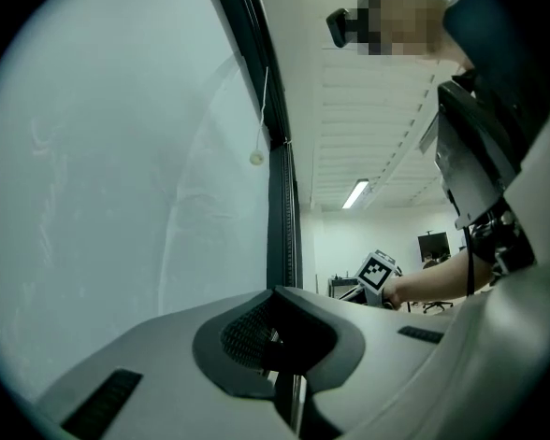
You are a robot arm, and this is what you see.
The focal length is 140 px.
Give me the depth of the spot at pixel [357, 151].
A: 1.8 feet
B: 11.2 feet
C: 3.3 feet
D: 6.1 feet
D
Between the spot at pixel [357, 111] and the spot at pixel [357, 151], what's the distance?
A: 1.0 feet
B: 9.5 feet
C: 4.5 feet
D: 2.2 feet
D
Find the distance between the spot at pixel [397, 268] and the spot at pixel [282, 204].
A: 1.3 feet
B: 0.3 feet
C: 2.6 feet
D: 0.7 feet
A
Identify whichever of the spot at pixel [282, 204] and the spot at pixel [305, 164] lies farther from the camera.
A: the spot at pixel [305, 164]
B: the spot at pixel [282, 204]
A
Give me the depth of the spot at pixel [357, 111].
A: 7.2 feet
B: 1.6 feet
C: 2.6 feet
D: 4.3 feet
D
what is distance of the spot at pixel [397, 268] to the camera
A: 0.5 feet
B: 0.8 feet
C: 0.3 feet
B
